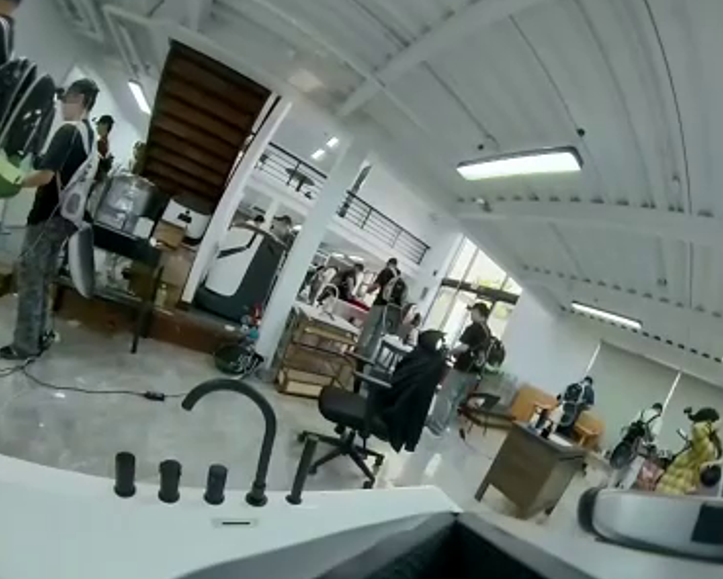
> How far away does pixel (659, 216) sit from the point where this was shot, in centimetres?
166.4 cm.
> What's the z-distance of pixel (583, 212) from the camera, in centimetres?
227.1 cm from the camera.
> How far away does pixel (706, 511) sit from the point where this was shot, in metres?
It's 0.047 m away.
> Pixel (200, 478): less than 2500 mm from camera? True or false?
true
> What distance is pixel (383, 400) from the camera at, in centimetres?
Close to 177.1 cm.
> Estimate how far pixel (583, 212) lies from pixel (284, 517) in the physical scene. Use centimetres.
My estimate is 304.6 cm.
